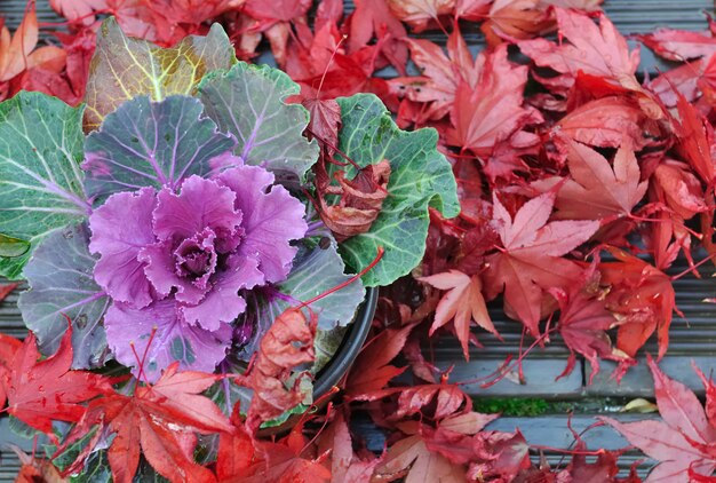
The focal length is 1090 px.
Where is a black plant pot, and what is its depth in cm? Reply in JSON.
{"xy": [336, 359], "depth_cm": 66.4}
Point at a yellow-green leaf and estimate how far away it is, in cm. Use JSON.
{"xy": [149, 68], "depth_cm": 65.8}
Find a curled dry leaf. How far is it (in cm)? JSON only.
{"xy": [279, 366], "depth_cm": 55.4}
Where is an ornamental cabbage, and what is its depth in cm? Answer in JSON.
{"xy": [190, 261], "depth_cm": 62.2}
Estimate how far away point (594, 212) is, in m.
0.740
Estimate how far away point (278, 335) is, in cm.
55.3
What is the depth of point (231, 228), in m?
0.621
